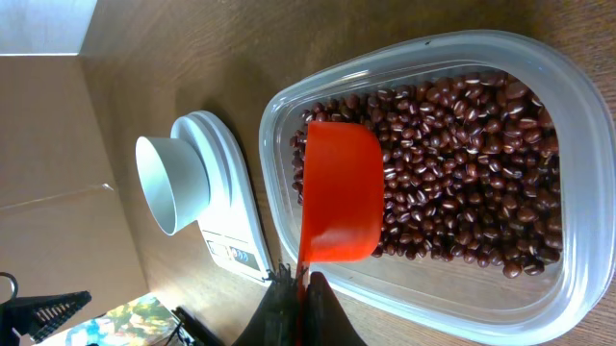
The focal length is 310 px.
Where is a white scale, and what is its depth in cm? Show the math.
Pixel: (227, 220)
Endpoints: (195, 112), (248, 278)
Span in pixels = sqrt((248 - 195)^2 + (278 - 112)^2) = 174 px
Actual span ≈ 21.8 cm
Distance = focal length * actual span / span in pixels = 310 * 21.8 / 174 = 38.8 cm
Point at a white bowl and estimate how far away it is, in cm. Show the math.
Pixel: (169, 166)
Endpoints: (158, 137), (189, 223)
Span in pixels = sqrt((189 - 158)^2 + (223 - 137)^2) = 91 px
Actual span ≈ 10.1 cm
Distance = focal length * actual span / span in pixels = 310 * 10.1 / 91 = 34.4 cm
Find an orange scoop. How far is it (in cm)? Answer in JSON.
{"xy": [343, 162], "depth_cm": 11.7}
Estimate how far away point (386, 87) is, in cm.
14.9
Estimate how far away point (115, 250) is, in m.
1.03
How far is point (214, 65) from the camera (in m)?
0.37
